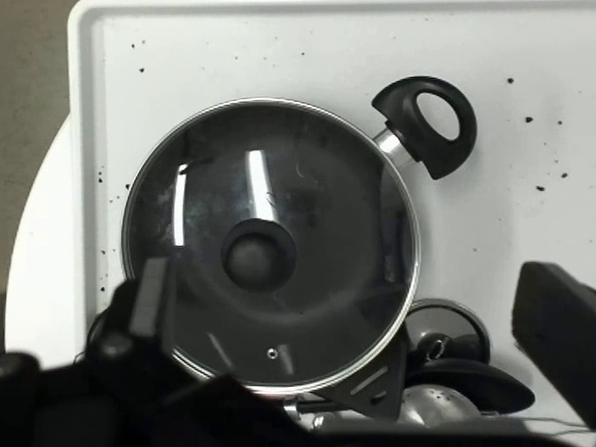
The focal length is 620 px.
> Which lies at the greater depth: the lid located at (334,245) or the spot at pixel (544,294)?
The lid located at (334,245).
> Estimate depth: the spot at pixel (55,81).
53.2 in.
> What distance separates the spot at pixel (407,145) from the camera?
19.3 in.
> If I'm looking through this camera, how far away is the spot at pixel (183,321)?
21.9 in.
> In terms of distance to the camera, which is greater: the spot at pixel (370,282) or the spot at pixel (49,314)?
The spot at pixel (49,314).
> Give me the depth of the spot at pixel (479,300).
24.3 in.
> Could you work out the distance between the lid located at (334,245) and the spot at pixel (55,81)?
41.7 in.
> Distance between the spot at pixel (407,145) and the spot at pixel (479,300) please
8.0 in.
